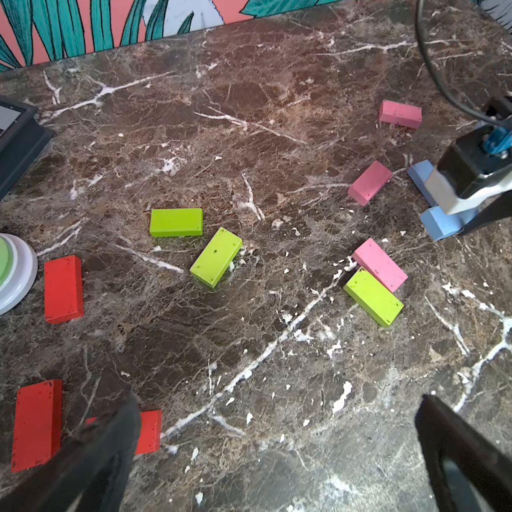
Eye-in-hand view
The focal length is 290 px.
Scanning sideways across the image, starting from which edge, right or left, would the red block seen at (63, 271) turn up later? right
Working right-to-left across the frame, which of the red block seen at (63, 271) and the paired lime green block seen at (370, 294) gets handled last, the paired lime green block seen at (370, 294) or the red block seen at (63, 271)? the red block
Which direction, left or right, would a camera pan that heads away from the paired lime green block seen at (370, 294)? left
